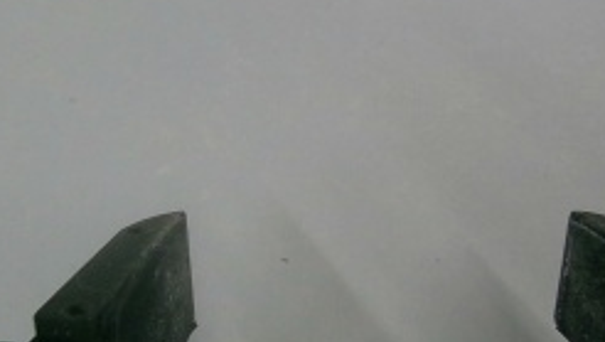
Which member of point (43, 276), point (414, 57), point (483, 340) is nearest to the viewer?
point (483, 340)

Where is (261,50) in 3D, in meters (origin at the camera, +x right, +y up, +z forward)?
(-0.011, 0.034, 0.159)

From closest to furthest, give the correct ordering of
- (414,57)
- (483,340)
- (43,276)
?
(483,340)
(43,276)
(414,57)

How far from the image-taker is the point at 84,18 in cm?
17.4

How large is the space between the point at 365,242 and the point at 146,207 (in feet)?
0.184

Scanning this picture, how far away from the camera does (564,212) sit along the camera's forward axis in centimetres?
12.3

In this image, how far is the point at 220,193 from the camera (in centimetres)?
13.7

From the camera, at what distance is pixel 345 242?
126 mm

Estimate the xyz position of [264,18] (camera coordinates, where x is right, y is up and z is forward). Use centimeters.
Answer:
(-1.1, 4.5, 16.6)

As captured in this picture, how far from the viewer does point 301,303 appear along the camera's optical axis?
0.394 feet

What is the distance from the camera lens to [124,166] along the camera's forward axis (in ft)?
0.474

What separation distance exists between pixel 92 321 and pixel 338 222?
0.073 m

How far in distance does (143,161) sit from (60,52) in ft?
0.165

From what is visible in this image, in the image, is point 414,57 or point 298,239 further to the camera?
point 414,57

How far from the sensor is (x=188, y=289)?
0.115 metres

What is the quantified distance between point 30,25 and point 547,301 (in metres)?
0.168

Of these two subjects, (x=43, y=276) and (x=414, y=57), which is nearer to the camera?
(x=43, y=276)

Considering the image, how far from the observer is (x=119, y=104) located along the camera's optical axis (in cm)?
15.5

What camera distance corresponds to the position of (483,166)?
13.2cm

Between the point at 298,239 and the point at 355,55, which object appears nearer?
the point at 298,239

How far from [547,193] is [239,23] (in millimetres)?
100

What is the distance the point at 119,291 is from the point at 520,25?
0.433 ft

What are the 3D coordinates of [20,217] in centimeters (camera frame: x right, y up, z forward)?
(-7.2, -1.2, 14.1)
